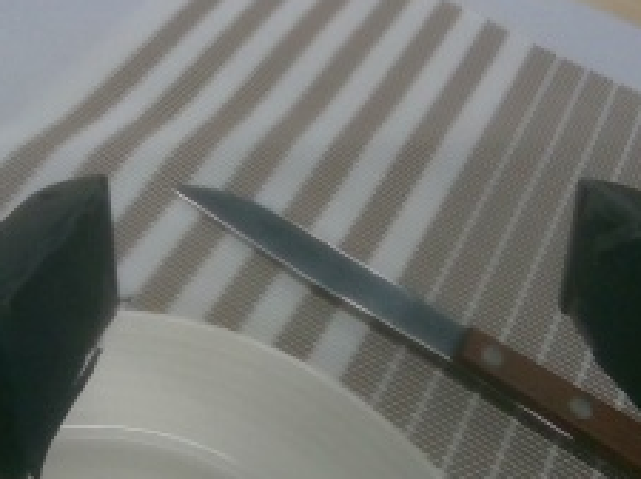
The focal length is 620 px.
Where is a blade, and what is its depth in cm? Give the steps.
Location: (314, 260)
Edge pixels: (186, 185), (457, 343)
Apparent size = sqrt((457 - 186)^2 + (343 - 185)^2) = 314 px
True size ≈ 10.7 cm
Depth = focal length * true size / apparent size = 620 * 10.7 / 314 = 21.1 cm
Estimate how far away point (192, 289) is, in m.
0.20
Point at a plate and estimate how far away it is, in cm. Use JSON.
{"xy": [209, 429], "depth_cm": 15.5}
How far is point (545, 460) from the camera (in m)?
0.18
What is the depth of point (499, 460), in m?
0.18
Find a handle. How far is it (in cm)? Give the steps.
Location: (616, 434)
Edge pixels: (607, 456), (630, 417)
Apparent size = sqrt((630 - 607)^2 + (456 - 417)^2) = 45 px
True size ≈ 1.4 cm
Depth = focal length * true size / apparent size = 620 * 1.4 / 45 = 19.3 cm
